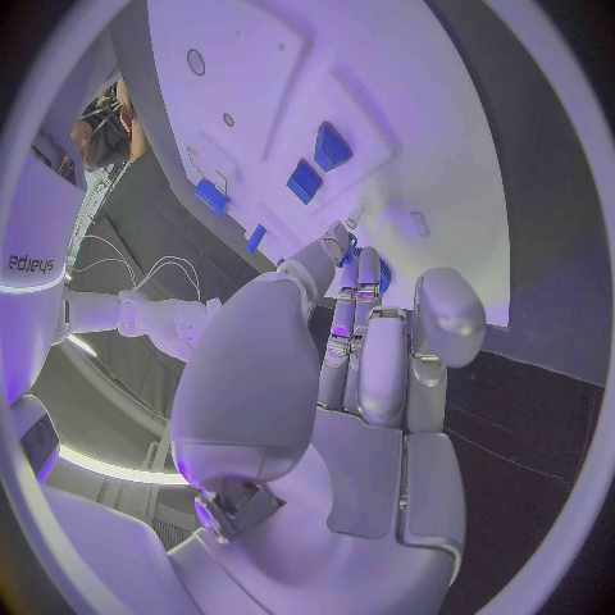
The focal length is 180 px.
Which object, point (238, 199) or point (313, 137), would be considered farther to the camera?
point (238, 199)

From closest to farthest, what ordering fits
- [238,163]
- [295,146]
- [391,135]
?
[391,135]
[295,146]
[238,163]

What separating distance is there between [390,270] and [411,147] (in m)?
0.109

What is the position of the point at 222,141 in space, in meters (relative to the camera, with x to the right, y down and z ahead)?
(-0.095, -0.145, 0.140)

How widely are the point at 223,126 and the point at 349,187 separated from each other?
0.130 meters

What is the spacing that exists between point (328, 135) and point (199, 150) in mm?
173

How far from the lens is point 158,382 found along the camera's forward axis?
110.5cm

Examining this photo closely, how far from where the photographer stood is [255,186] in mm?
190

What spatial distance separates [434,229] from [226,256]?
130.6 cm

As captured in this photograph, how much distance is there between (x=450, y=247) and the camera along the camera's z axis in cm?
10.1

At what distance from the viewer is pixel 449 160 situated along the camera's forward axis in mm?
62

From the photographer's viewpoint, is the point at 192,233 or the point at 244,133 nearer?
the point at 244,133

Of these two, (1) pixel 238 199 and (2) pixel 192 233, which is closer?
(1) pixel 238 199

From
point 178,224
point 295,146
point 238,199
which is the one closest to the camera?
point 295,146

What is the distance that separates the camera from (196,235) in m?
1.059

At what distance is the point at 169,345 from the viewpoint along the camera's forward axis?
30.6cm

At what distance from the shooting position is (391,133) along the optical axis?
71mm

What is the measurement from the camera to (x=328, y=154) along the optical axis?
3.27 inches

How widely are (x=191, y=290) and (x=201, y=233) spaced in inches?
13.17

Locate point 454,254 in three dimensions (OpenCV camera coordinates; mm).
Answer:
(109, -33, 102)

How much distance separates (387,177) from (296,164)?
73 mm

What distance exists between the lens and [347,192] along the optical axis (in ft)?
0.410

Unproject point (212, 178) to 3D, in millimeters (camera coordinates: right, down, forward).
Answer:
(-137, -146, 194)
